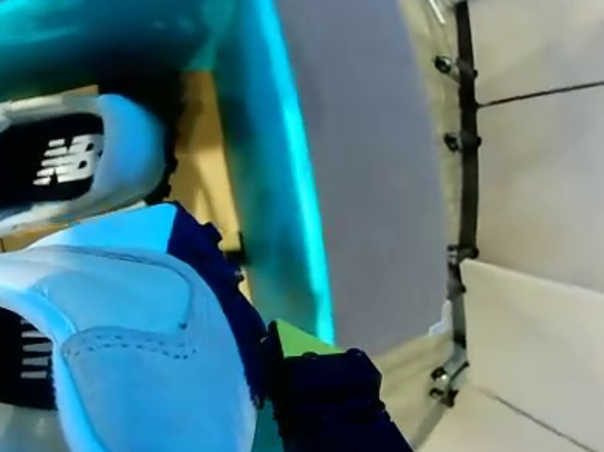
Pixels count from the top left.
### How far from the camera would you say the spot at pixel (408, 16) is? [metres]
Approximately 1.241 metres.

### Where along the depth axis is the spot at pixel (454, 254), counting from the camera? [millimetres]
Its depth is about 1422 millimetres.

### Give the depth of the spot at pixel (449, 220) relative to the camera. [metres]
Depth: 1.432 metres.

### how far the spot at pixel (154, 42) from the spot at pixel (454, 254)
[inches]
That's roughly 59.7 inches.

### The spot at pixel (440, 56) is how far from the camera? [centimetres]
Roughly 129.0 centimetres.

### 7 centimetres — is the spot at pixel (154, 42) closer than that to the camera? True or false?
False

